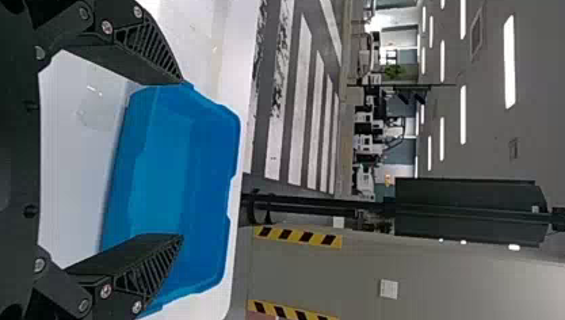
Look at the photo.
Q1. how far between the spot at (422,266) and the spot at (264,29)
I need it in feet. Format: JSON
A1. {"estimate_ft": 7.9}

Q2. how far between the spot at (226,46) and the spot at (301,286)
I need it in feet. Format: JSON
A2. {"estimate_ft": 7.2}

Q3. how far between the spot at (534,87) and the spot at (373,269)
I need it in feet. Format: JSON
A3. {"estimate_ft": 9.8}

